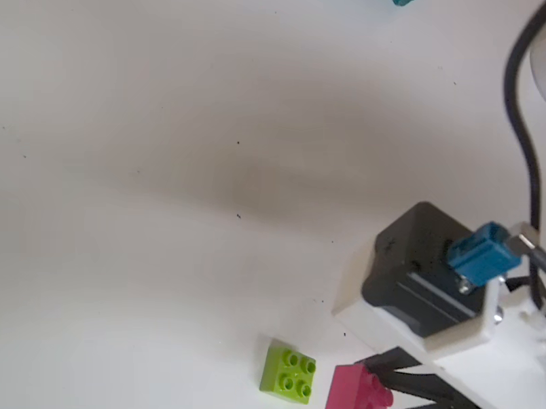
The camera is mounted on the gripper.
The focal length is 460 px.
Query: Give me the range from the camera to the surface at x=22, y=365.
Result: approximately 23.5 centimeters
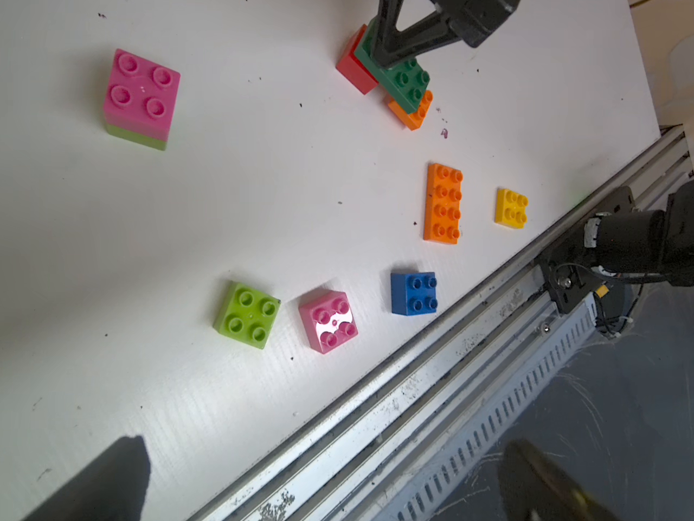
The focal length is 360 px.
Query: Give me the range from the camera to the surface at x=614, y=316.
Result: approximately 46.6 centimeters
